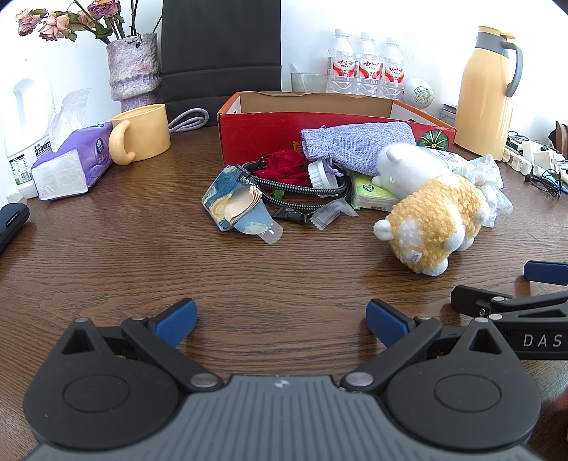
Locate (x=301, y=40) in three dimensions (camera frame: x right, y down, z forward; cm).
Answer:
(4.5, -46.5, 50.1)

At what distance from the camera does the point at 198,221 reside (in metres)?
0.234

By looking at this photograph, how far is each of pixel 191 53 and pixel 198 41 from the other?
3.0cm

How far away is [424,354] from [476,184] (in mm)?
231

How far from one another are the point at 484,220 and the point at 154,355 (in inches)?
9.06

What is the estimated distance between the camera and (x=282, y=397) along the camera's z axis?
0.052 m

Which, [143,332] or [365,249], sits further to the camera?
[365,249]

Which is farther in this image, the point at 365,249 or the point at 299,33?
the point at 299,33

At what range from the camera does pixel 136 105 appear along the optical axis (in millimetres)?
485

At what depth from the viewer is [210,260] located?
7.61 inches

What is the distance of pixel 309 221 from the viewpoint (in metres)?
0.234

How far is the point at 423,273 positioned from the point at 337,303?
0.071 metres

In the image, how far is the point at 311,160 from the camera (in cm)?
24.9

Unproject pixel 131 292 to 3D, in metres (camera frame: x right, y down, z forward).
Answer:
(-0.108, 0.039, 0.166)

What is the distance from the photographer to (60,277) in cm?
17.0

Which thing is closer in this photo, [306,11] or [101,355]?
[101,355]

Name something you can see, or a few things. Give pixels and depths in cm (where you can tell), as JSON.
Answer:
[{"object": "lilac woven drawstring pouch", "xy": [355, 145], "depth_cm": 25.2}, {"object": "brown wood-grain table", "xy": [107, 248], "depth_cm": 20.1}, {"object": "black braided cable", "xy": [302, 192]}, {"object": "red cardboard box", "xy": [263, 135], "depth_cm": 30.3}]

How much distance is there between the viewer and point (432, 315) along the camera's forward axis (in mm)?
151
